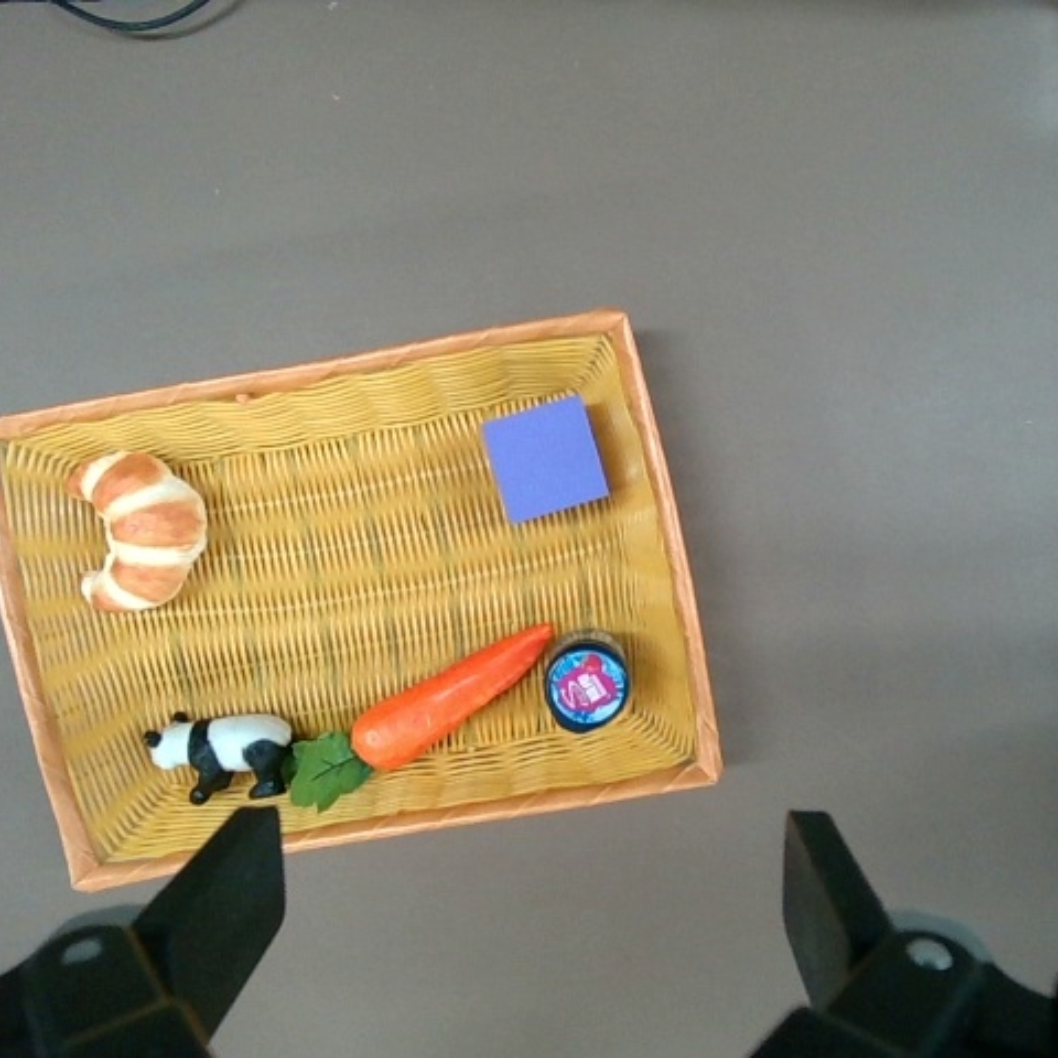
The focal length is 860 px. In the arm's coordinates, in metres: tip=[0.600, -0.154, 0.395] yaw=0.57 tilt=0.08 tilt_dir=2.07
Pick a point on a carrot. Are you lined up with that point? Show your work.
Carrot: pixel (395, 732)
Where the gripper would land: (567, 646)
Offset right in the image ≈ -0.108 m
Offset up in the image ≈ -0.057 m
Image right, in the arm's axes = (cos(yaw), sin(yaw)) = (cos(0.57), sin(0.57)) = (0.842, 0.540)
Image up, in the arm's axes = (-sin(yaw), cos(yaw)) = (-0.540, 0.842)
Move = offset right × image right + offset up × image up = -0.108 × (0.842, 0.540) + (-0.057) × (-0.540, 0.842) = (-0.060, -0.106) m
Target = tip + move = (0.600, -0.154) + (-0.060, -0.106) = (0.540, -0.260) m
Distance to move = √((-0.060)² + (-0.106)²) = 0.122 m
Lined up (within 0.02 m)? 0.122 ≥ 0.02, so no
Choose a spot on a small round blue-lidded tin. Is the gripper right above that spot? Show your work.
Small round blue-lidded tin: pixel (587, 673)
Where the gripper would land: (567, 646)
Offset right in the image ≈ 0.011 m
Offset up in the image ≈ -0.014 m
Image right, in the arm's axes = (cos(yaw), sin(yaw)) = (cos(0.57), sin(0.57)) = (0.842, 0.540)
Image up, in the arm's axes = (-sin(yaw), cos(yaw)) = (-0.540, 0.842)
Move = offset right × image right + offset up × image up = 0.011 × (0.842, 0.540) + (-0.014) × (-0.540, 0.842) = (0.017, -0.006) m
Target = tip + move = (0.600, -0.154) + (0.017, -0.006) = (0.617, -0.160) m
Distance to move = √(0.017² + (-0.006)²) = 0.018 m
Lined up (within 0.02 m)? 0.018 < 0.02, so yes
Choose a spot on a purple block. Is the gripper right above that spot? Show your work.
Purple block: pixel (543, 450)
Where the gripper would land: (567, 646)
Offset right in the image ≈ -0.013 m
Offset up in the image ≈ 0.110 m
Image right, in the arm's axes = (cos(yaw), sin(yaw)) = (cos(0.57), sin(0.57)) = (0.842, 0.540)
Image up, in the arm's axes = (-sin(yaw), cos(yaw)) = (-0.540, 0.842)
Move = offset right × image right + offset up × image up = -0.013 × (0.842, 0.540) + 0.110 × (-0.540, 0.842) = (-0.070, 0.086) m
Target = tip + move = (0.600, -0.154) + (-0.070, 0.086) = (0.530, -0.068) m
Distance to move = √((-0.070)² + 0.086²) = 0.111 m
Lined up (within 0.02 m)? 0.111 ≥ 0.02, so no
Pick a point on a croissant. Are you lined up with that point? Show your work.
Croissant: pixel (150, 508)
Where the gripper would land: (567, 646)
Offset right in the image ≈ -0.246 m
Offset up in the image ≈ 0.083 m
Image right, in the arm's axes = (cos(yaw), sin(yaw)) = (cos(0.57), sin(0.57)) = (0.842, 0.540)
Image up, in the arm's axes = (-sin(yaw), cos(yaw)) = (-0.540, 0.842)
Move = offset right × image right + offset up × image up = -0.246 × (0.842, 0.540) + 0.083 × (-0.540, 0.842) = (-0.252, -0.063) m
Target = tip + move = (0.600, -0.154) + (-0.252, -0.063) = (0.348, -0.217) m
Distance to move = √((-0.252)² + (-0.063)²) = 0.260 m
Lined up (within 0.02 m)? 0.260 ≥ 0.02, so no
